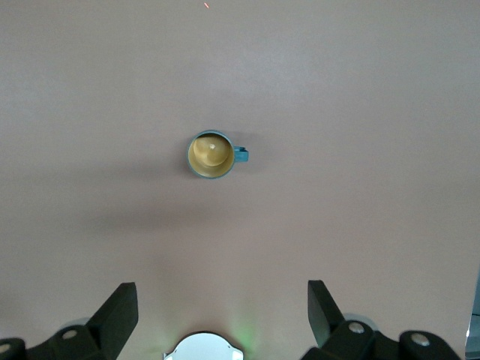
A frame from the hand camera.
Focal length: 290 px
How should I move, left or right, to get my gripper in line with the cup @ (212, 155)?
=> left
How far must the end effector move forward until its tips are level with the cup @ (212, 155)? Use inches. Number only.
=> 16.2
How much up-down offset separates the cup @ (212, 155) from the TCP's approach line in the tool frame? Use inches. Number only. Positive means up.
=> 2.5
